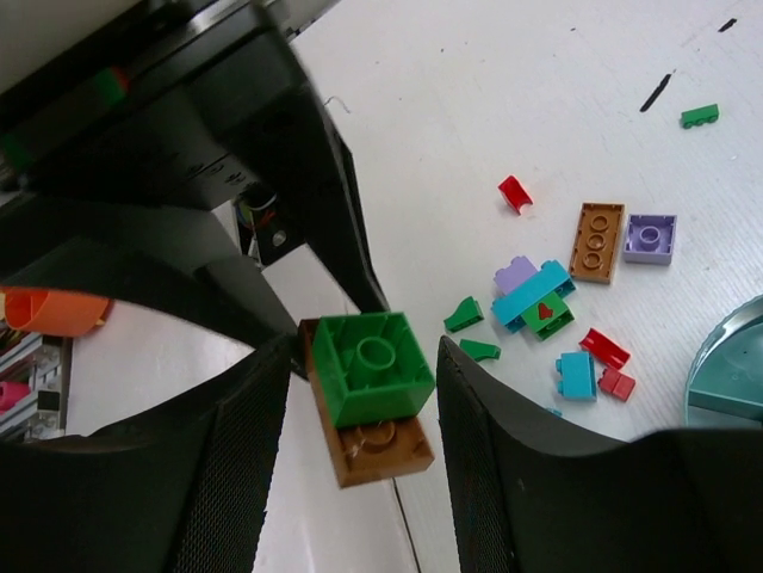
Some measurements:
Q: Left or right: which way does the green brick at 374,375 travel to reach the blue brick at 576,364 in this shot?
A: right
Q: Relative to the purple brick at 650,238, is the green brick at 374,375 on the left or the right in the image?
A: left
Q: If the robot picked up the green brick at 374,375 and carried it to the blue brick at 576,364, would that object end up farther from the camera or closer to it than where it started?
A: farther
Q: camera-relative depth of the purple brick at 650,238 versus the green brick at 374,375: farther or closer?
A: farther
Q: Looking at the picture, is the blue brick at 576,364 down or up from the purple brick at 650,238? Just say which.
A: down
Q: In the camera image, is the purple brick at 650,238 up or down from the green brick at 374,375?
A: up
